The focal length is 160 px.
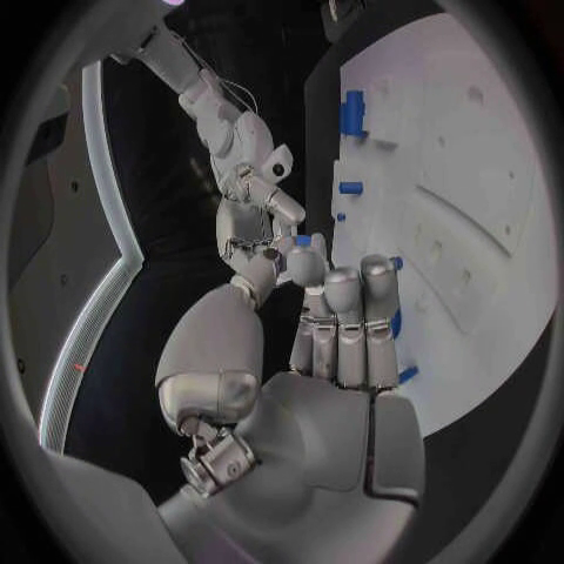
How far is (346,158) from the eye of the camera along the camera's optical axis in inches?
10.33

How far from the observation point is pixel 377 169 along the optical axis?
18.1cm

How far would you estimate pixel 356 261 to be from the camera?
0.27m

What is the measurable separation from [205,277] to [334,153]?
2.810 feet

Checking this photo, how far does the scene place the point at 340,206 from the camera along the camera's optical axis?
29.9 centimetres

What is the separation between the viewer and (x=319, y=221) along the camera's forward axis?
475 mm

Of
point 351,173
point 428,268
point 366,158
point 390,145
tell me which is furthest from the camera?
point 351,173

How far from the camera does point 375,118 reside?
147 millimetres

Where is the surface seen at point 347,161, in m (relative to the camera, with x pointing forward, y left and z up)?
(0.261, -0.120, 0.186)

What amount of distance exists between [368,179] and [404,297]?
14.5 cm

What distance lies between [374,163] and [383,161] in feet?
0.07

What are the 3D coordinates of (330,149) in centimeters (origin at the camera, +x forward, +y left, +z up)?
(32.5, -11.1, 25.5)

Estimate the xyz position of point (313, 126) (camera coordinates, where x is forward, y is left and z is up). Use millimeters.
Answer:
(403, -89, 389)

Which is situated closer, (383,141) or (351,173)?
(383,141)

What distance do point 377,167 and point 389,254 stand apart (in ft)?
0.33

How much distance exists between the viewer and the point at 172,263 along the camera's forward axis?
2.890ft

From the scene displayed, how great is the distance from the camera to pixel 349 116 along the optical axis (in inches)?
7.07

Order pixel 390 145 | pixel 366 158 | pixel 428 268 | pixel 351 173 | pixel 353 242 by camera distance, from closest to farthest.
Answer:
pixel 428 268
pixel 390 145
pixel 366 158
pixel 351 173
pixel 353 242

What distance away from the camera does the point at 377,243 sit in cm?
21.0

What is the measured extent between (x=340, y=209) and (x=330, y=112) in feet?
0.66

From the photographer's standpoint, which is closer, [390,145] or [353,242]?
[390,145]

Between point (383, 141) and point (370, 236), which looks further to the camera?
point (370, 236)

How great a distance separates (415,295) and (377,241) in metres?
0.09
